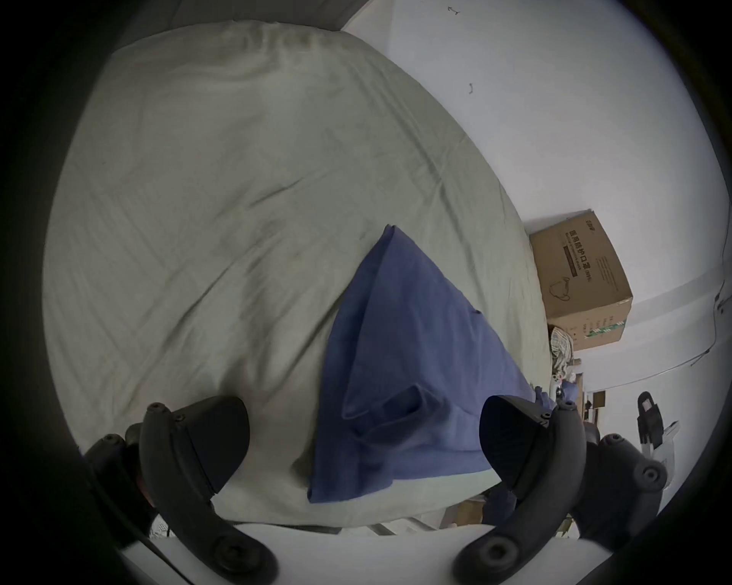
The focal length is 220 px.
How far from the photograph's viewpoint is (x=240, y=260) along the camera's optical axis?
9.1 centimetres

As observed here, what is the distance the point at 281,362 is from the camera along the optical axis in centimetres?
9.1

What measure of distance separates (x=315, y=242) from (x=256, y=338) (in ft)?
0.204

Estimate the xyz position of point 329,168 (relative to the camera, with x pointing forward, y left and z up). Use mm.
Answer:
(142, 27, 93)

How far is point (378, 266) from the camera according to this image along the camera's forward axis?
5.58 inches

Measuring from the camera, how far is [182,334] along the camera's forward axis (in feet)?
0.218

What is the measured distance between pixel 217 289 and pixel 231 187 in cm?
5.7

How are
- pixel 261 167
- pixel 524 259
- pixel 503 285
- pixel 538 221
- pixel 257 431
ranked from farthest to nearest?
pixel 538 221 → pixel 524 259 → pixel 503 285 → pixel 261 167 → pixel 257 431

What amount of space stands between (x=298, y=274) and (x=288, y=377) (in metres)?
0.052

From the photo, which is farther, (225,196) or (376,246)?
(376,246)

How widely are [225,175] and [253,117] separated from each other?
67mm

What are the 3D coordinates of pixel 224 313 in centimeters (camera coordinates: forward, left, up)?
(8.1, 6.2, -0.9)

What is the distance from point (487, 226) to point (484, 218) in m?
0.017

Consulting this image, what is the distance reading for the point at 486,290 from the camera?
27.3 cm

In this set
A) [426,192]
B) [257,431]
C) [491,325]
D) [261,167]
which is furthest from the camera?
[491,325]

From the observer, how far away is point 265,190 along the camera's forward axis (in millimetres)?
107

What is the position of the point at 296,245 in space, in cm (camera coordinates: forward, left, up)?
(11.2, 3.8, 2.6)

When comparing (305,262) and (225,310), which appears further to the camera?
(305,262)

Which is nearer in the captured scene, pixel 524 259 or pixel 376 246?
pixel 376 246

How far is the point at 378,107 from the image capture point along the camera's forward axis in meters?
0.233

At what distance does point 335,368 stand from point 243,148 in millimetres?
144

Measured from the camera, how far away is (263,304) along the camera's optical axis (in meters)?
0.093

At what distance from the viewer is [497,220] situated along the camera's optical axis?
46.0 cm
